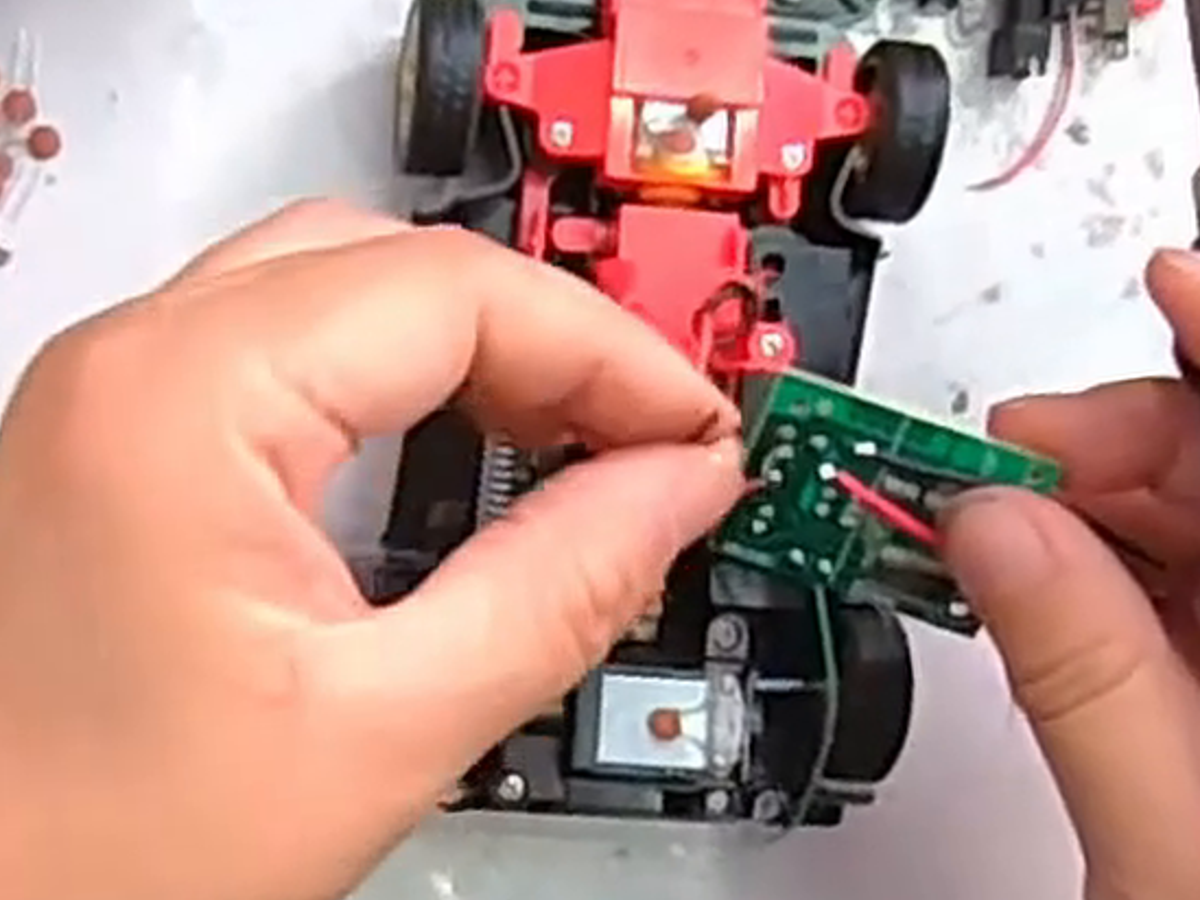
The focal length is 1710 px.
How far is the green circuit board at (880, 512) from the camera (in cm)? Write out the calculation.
Endpoints: (742, 382), (1060, 487)
Actual size ≈ 4.6 cm
Size in the image = √((1060 − 742)² + (487 − 382)²) = 335 px
Distance = focal length × actual size ÷ size in the image = 1710 × 4.6 ÷ 335 = 23.5 cm
